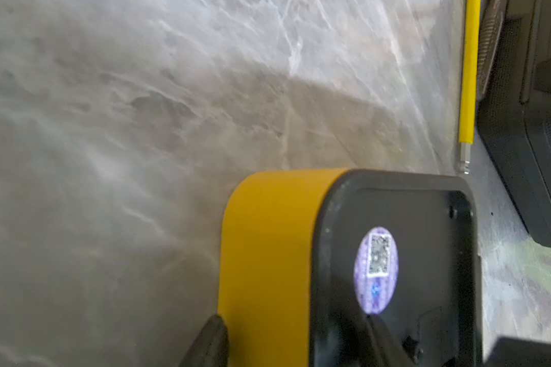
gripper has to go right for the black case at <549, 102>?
Yep.
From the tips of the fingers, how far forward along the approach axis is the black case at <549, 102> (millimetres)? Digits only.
150
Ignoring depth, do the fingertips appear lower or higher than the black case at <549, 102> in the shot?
Lower.
